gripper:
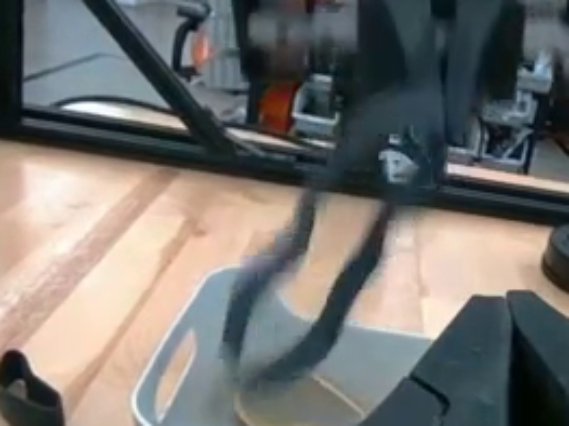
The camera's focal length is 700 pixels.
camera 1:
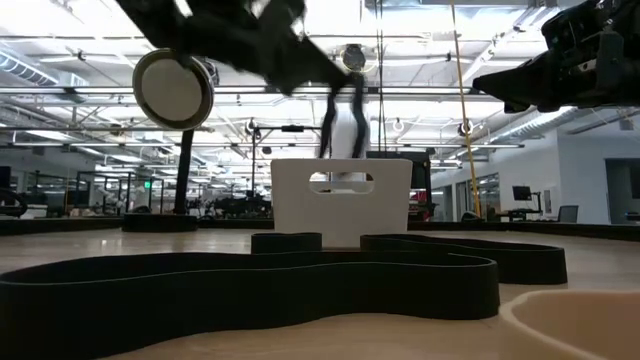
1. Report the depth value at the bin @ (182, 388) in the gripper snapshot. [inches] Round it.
Maybe 13 inches.
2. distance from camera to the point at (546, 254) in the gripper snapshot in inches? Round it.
The depth is 24 inches.
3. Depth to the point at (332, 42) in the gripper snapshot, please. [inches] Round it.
About 13 inches from the camera.
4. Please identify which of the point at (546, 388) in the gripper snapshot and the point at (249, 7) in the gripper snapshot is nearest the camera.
Closer: the point at (546, 388) in the gripper snapshot
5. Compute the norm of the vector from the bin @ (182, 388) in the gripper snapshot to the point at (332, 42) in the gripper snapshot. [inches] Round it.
Roughly 7 inches in a straight line.
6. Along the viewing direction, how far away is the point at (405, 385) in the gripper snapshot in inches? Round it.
About 3 inches from the camera.
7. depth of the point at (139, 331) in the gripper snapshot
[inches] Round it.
Approximately 18 inches.
